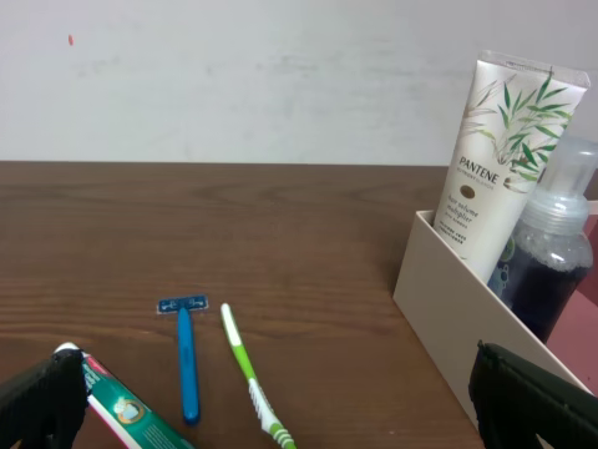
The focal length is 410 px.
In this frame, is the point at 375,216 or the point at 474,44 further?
the point at 474,44

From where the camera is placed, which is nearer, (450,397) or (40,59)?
(450,397)

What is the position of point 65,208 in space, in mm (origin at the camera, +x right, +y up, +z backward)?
(-277, 18, -459)

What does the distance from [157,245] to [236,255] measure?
0.276 ft

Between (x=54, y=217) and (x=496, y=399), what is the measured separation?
0.48 meters

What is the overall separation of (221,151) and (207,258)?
242mm

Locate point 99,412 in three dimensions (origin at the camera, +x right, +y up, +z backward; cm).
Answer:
(-12.2, -11.5, -23.7)

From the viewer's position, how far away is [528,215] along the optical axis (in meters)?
0.28

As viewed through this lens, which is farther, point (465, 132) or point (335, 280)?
point (335, 280)

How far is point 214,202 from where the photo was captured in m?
0.50

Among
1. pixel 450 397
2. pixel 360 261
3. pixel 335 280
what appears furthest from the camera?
pixel 360 261

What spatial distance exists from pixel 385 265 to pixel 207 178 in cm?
27.7

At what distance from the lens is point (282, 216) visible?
0.49 m

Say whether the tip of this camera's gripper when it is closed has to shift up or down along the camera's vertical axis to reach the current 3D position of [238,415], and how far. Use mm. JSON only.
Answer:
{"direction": "down", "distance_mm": 91}

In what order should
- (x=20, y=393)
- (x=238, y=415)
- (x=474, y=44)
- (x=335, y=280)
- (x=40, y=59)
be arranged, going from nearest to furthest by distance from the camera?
(x=20, y=393) < (x=238, y=415) < (x=335, y=280) < (x=40, y=59) < (x=474, y=44)

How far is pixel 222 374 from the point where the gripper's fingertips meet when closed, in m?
0.21

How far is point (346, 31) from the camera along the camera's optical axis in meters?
0.53

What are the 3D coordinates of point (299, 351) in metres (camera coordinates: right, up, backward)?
(0.000, -0.098, -0.313)

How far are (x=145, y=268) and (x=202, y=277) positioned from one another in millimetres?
58

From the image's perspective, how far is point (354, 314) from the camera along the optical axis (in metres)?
0.35

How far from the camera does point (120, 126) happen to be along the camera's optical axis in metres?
0.56

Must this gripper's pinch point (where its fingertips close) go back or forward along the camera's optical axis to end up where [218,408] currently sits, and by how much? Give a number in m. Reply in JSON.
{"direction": "forward", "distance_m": 0.169}

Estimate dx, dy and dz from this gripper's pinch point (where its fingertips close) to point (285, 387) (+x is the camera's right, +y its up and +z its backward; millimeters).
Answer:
(-2, -80, -189)

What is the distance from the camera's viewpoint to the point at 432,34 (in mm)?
551

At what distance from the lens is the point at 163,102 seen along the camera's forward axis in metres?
0.55

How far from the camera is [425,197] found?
0.56 m

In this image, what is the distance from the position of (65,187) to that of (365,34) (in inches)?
17.39
